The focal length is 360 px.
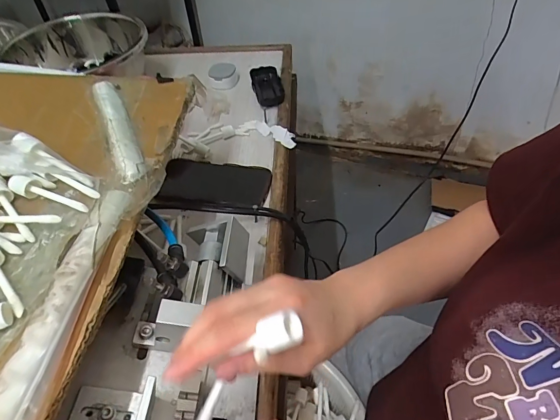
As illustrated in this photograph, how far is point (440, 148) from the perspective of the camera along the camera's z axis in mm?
1491

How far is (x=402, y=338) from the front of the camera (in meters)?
0.494

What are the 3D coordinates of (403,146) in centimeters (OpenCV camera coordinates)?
(53.2, -27.5, 156.8)

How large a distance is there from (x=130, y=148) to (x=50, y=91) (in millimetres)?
180

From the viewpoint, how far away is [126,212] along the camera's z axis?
0.321 metres

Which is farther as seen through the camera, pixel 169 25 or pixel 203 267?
pixel 169 25

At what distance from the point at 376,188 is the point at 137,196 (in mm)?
1392

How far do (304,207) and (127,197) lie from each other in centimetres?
121.6

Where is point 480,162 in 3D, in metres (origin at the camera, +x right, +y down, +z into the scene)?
(0.806, -0.193, 1.470)

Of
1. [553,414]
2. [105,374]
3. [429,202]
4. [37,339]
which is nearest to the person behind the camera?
[553,414]

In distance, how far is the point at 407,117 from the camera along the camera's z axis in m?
1.465

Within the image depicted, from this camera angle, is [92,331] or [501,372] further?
[92,331]

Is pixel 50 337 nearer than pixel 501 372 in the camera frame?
No

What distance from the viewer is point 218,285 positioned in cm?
34.4

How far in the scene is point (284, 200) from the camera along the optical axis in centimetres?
52.2

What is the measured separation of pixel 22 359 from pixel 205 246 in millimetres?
181

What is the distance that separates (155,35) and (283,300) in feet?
4.777

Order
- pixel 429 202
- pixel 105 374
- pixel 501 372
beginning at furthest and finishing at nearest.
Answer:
pixel 429 202 → pixel 105 374 → pixel 501 372

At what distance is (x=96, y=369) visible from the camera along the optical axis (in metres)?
0.317

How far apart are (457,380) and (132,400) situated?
254mm

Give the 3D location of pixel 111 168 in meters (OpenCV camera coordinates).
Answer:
(-0.166, -0.041, 0.360)

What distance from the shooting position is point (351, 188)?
1.593 metres

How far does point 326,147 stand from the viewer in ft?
5.678
